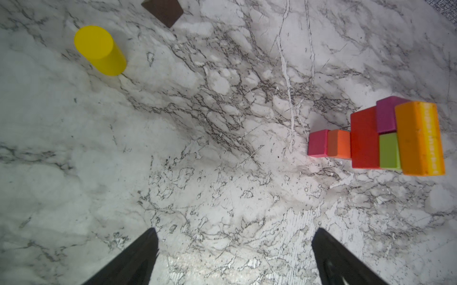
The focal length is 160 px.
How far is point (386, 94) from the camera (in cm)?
27.4
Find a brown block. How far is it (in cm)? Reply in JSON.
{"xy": [167, 11], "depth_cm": 18.4}
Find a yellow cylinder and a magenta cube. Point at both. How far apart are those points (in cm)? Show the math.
Yellow cylinder: pixel (96, 45), depth: about 14.3 cm
Magenta cube: pixel (386, 122), depth: about 15.0 cm
Difference across the image: about 27.4 cm
Depth difference = 15.0 - 14.3 = 0.7 cm
Distance = sqrt(difference across the image^2 + depth difference^2) = sqrt(27.4^2 + 0.7^2) = 27.4 cm
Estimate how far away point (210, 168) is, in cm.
18.7
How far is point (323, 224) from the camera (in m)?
0.218
